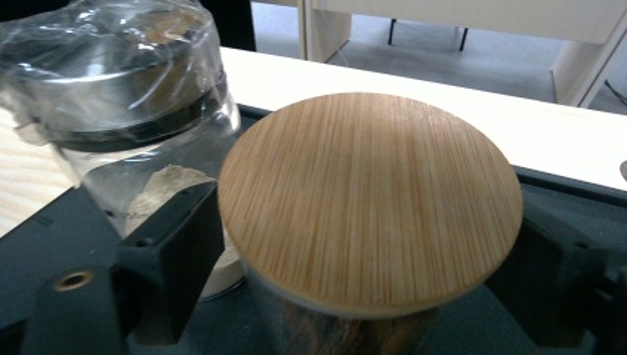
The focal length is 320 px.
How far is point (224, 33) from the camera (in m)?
1.202
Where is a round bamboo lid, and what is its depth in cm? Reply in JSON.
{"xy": [370, 200], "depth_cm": 6.0}
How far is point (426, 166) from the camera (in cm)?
6.6
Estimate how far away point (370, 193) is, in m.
0.062
